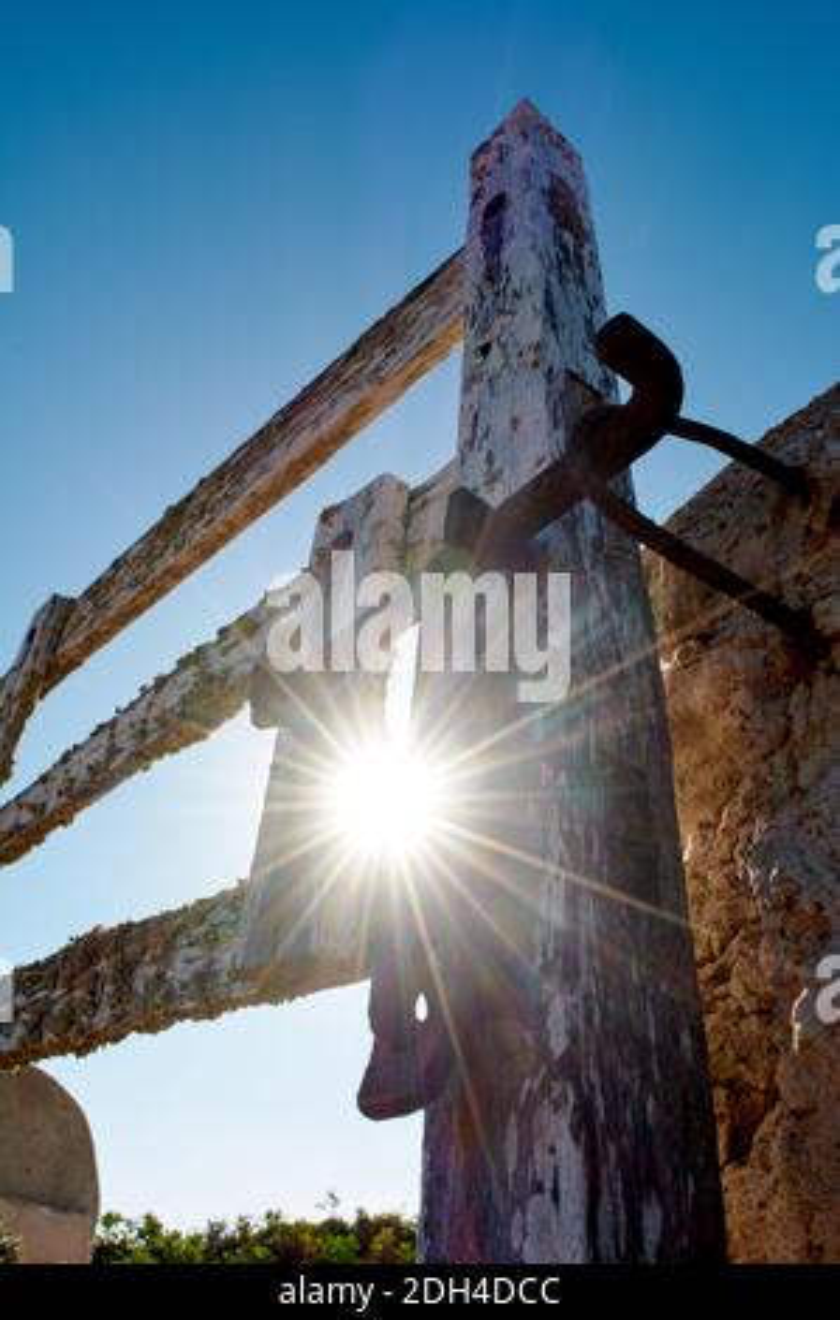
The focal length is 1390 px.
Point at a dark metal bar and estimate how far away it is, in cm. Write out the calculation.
Location: (709, 568)
Endpoints: (588, 490), (824, 647)
Apparent size = sqrt((824 - 588)^2 + (647 - 490)^2) = 283 px
Real size: about 22.5 cm
Distance = focal length * real size / apparent size = 1390 * 22.5 / 283 = 110.5 cm
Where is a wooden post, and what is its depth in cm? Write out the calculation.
Location: (582, 813)
Endpoints: (523, 105), (591, 1259)
Apparent size = sqrt((591 - 523)^2 + (1259 - 105)^2) = 1156 px
Real size: about 83.1 cm
Distance = focal length * real size / apparent size = 1390 * 83.1 / 1156 = 99.9 cm
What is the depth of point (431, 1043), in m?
0.967
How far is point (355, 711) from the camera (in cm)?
158.3
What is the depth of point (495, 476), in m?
1.310
